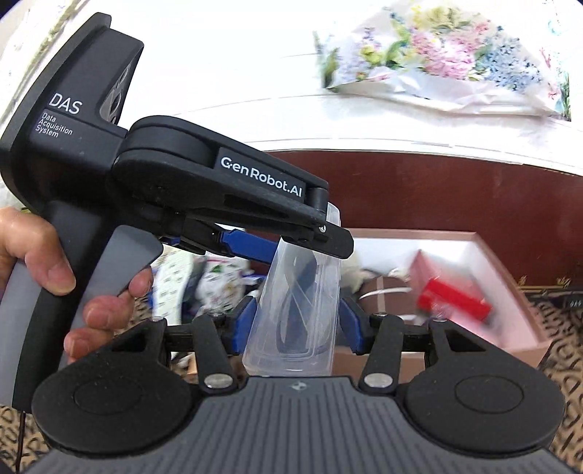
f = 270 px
camera-nearest of the box at column 492, row 263 and the point at column 293, row 147: the box at column 492, row 263
nearer the camera, the point at column 255, row 22 or the point at column 378, row 302: the point at column 378, row 302
nearer the camera, the point at column 408, row 41 or the point at column 300, row 37: the point at column 408, row 41
depth reading for the point at column 472, row 132: 14 in
the point at column 296, row 13 depth estimate: 14 in
